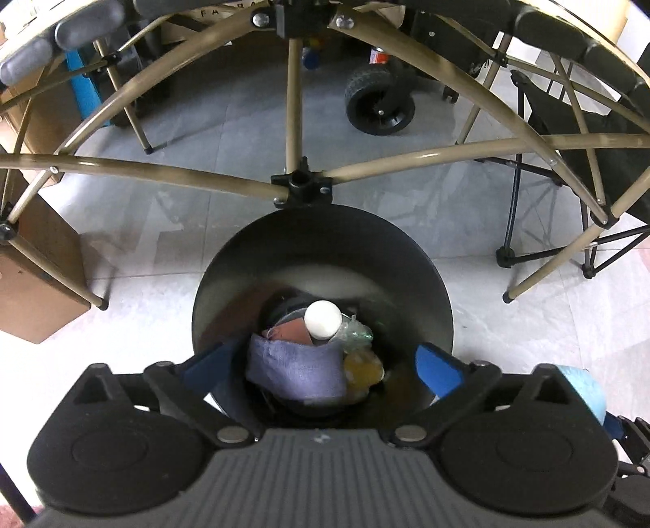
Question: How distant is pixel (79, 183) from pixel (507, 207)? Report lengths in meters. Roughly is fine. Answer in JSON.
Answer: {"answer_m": 1.15}

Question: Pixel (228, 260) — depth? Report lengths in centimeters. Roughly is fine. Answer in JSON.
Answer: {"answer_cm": 26}

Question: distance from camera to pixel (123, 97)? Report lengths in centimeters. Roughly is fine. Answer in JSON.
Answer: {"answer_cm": 14}

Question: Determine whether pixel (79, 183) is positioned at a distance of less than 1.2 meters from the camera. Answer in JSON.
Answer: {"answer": true}

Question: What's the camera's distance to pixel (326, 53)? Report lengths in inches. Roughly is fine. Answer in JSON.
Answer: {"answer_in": 35}

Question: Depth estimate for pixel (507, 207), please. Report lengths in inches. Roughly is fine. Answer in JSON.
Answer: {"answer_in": 25}

